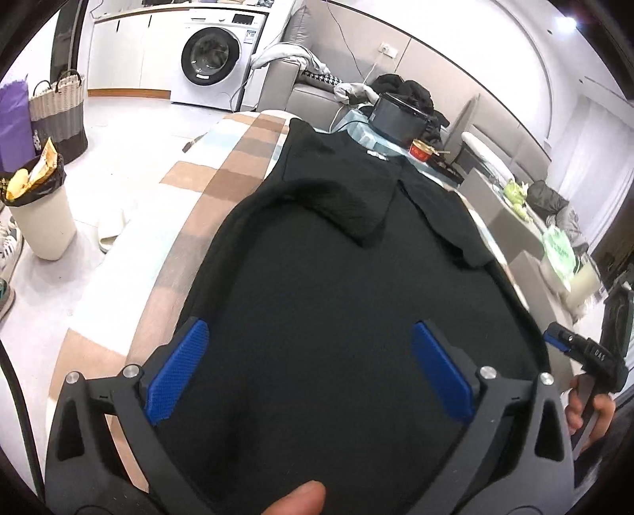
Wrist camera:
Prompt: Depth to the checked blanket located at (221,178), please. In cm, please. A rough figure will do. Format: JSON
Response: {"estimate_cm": 30}

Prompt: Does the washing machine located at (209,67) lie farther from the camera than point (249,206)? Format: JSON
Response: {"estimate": true}

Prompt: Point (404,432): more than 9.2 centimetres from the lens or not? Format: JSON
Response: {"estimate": true}

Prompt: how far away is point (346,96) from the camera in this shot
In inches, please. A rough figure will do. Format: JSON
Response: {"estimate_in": 54}

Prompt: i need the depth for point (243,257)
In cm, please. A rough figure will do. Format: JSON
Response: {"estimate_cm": 22}

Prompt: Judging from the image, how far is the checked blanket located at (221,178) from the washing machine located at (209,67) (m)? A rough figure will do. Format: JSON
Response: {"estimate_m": 1.71}

